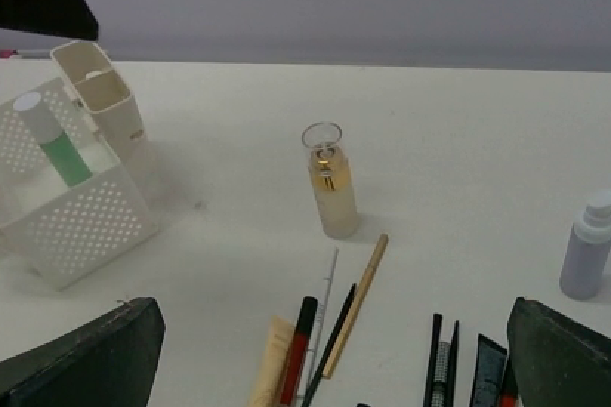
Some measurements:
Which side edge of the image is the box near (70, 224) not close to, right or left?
Right
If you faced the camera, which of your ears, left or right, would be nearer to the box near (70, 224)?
Right
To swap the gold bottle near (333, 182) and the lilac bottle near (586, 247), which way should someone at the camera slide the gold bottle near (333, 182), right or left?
Right
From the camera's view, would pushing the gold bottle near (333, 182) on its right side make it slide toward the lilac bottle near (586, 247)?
No
